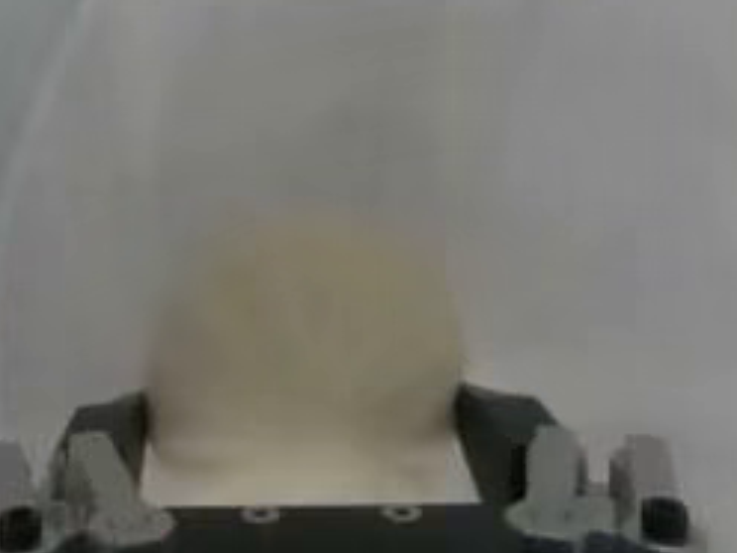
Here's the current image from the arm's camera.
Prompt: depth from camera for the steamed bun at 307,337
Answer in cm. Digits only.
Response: 23.7

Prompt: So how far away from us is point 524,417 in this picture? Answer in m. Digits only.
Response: 0.221

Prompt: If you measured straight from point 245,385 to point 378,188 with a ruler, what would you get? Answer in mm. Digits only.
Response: 58

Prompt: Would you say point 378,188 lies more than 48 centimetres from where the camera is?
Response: No.

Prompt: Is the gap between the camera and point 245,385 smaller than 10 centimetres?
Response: No.

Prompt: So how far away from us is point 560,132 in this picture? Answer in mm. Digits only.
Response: 253

